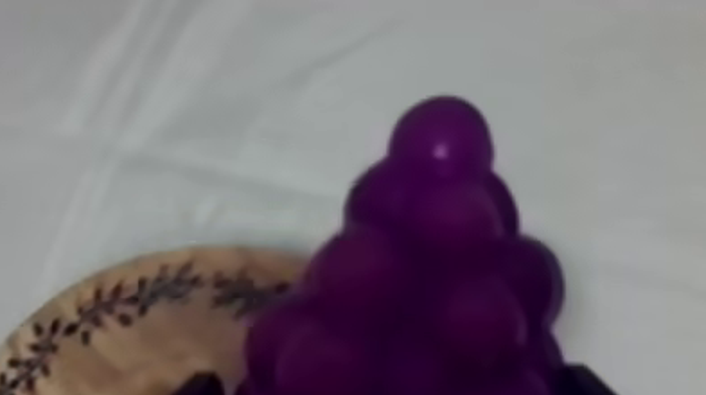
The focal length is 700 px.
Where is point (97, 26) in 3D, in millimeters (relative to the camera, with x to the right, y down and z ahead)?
(-156, -105, 396)

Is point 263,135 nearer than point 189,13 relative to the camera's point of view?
Yes

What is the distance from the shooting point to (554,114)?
33.9cm

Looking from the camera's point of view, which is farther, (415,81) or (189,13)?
(189,13)

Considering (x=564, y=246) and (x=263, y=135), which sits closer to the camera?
(x=564, y=246)

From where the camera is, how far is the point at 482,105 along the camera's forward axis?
344mm

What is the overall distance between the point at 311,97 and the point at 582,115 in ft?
0.454

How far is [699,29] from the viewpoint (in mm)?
347

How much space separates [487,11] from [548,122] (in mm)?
73

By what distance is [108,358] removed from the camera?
0.318m

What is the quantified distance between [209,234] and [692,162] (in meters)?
0.244

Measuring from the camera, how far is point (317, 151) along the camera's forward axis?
347mm

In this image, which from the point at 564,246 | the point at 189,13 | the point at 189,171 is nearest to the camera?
the point at 564,246

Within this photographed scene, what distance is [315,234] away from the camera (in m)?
0.332

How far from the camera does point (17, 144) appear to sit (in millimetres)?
376

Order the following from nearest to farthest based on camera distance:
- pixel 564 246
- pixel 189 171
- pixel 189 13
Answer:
pixel 564 246, pixel 189 171, pixel 189 13

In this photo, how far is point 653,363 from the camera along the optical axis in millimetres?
291

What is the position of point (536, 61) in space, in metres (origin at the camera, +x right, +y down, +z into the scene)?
(0.094, -0.071, 0.350)

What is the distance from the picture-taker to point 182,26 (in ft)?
1.267

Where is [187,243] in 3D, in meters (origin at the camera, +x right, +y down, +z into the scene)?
(-0.082, 0.022, 0.339)

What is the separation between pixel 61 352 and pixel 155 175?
0.103 meters

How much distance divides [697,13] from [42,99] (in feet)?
1.251

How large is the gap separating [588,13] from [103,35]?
11.00 inches
